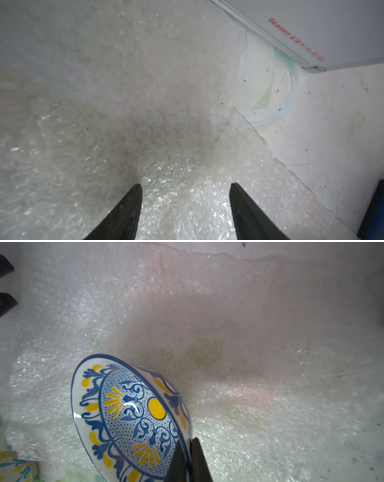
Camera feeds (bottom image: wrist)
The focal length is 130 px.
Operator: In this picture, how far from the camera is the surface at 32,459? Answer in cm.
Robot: Roughly 26.5 centimeters
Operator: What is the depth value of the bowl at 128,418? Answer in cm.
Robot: Roughly 14.1 centimeters
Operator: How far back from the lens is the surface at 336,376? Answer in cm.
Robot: Roughly 11.5 centimeters
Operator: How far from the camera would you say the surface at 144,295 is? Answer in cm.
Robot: Roughly 14.5 centimeters
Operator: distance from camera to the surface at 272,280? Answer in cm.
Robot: Roughly 11.3 centimeters
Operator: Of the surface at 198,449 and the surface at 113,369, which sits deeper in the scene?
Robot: The surface at 113,369
